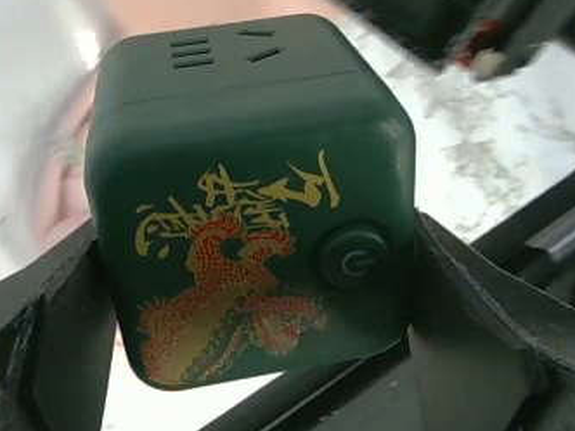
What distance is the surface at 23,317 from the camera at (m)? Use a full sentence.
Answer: The camera is separated from the surface at 23,317 by 0.091m.
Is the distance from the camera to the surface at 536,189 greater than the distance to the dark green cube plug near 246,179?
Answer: Yes.
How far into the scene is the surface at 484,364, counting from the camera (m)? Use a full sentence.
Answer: The surface at 484,364 is at a depth of 0.097m.
